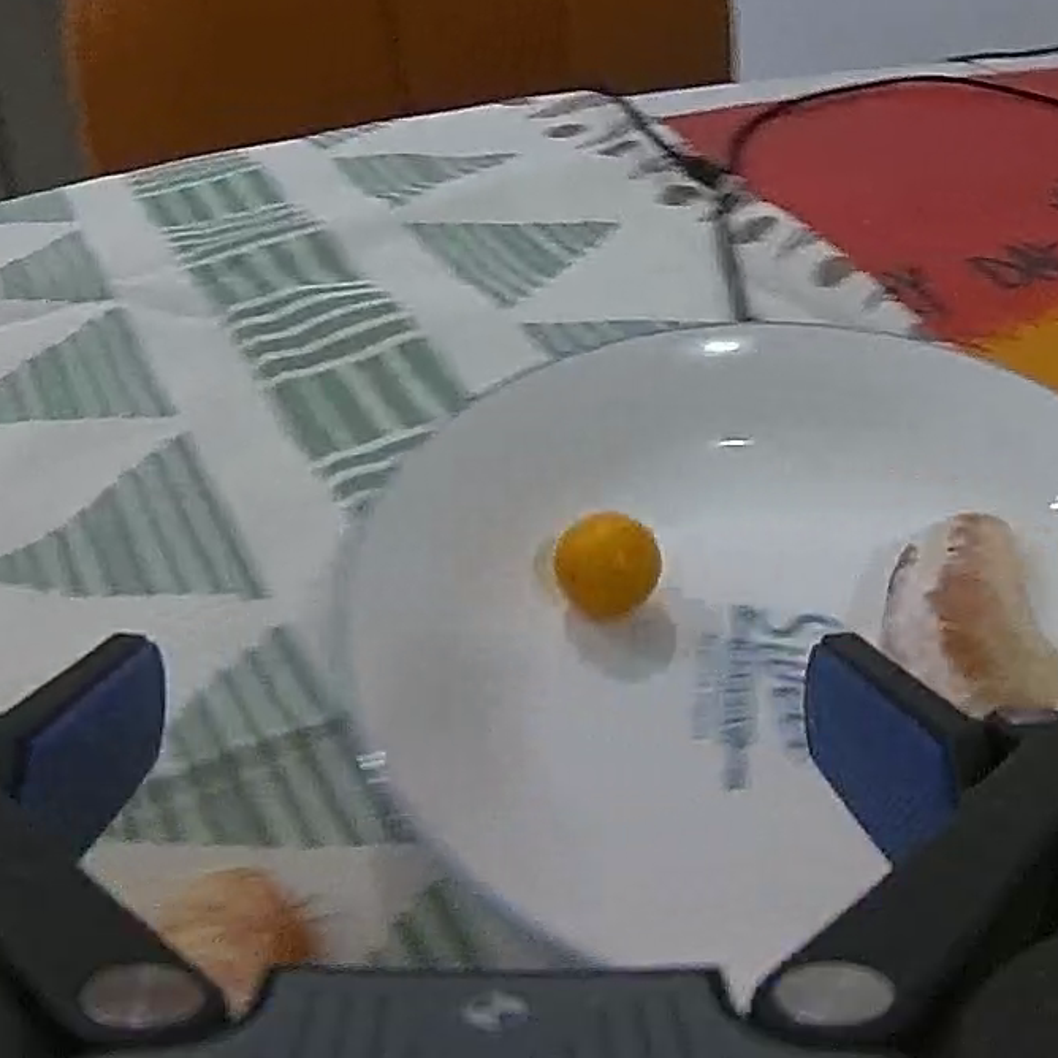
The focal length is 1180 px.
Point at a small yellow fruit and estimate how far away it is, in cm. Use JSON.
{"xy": [602, 561], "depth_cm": 27.0}
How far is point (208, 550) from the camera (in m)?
0.304
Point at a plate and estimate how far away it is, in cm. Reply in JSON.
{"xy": [621, 783], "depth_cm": 23.7}
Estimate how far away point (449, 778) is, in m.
0.210
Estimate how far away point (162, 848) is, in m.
0.227
